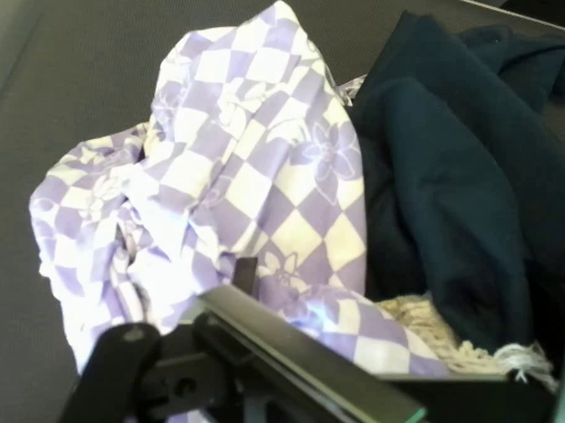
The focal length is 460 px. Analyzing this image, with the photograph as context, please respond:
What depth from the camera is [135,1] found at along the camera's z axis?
0.32 m

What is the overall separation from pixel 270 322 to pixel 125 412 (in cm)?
3.5

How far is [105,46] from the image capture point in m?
0.31

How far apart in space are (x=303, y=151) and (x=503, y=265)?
92mm

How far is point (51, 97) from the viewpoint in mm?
311

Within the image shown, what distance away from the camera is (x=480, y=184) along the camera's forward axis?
0.17 metres

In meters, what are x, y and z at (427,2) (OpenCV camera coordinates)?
(0.094, -0.135, 0.293)

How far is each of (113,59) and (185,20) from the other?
5.5 cm

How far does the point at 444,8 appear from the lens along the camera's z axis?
11.49 inches

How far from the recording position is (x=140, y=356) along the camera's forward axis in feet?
0.32

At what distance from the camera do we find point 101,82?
30.9 cm

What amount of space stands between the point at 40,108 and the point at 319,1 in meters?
0.20

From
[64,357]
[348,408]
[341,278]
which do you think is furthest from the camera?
[64,357]

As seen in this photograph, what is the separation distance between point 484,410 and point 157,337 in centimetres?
6.9

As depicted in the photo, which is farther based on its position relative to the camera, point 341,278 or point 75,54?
point 75,54

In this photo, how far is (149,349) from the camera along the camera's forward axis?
100mm

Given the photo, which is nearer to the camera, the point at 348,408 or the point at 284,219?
the point at 348,408

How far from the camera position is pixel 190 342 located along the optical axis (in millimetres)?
113

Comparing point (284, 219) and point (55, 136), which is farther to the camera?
point (55, 136)

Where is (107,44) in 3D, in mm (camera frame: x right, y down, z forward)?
(-118, -113, 315)

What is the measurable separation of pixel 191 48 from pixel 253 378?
0.643ft

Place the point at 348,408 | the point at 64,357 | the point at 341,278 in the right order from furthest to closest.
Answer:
the point at 64,357
the point at 341,278
the point at 348,408

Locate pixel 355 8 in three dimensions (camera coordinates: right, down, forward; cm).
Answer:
(4.8, -13.2, 29.7)
